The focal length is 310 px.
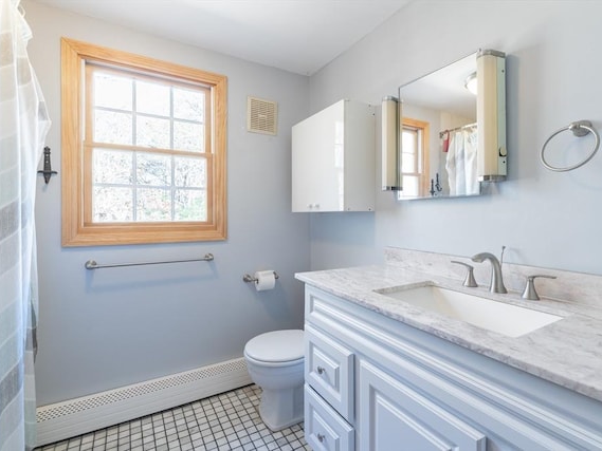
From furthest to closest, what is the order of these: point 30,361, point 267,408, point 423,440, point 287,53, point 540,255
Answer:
point 287,53 → point 267,408 → point 30,361 → point 540,255 → point 423,440

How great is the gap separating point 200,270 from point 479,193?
1702 mm

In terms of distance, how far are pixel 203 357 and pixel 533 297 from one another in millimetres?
1921

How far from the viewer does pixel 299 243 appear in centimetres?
246

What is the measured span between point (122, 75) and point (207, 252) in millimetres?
1214

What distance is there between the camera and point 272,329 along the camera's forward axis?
235 centimetres

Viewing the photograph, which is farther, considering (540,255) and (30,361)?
(30,361)

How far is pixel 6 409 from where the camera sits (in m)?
0.88

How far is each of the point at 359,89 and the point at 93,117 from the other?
5.29 feet

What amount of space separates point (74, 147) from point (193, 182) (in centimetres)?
65

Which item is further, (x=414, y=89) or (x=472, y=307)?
(x=414, y=89)

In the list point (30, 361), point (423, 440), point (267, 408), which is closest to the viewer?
point (423, 440)

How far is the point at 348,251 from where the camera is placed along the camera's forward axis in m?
2.07

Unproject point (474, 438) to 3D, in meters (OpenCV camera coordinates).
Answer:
(0.40, 0.49, 0.69)

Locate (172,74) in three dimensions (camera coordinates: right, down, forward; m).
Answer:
(-0.81, -0.96, 2.01)

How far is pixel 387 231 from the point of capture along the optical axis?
175 centimetres

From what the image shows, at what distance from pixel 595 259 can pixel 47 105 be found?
2.52m

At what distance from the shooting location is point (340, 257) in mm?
2157

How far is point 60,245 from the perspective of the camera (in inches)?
68.9

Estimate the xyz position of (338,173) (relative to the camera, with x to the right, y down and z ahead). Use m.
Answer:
(0.22, -0.30, 1.77)

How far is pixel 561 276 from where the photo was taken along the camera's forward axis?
1.01 metres

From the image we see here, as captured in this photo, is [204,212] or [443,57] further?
[204,212]

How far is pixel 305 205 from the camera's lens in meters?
2.07
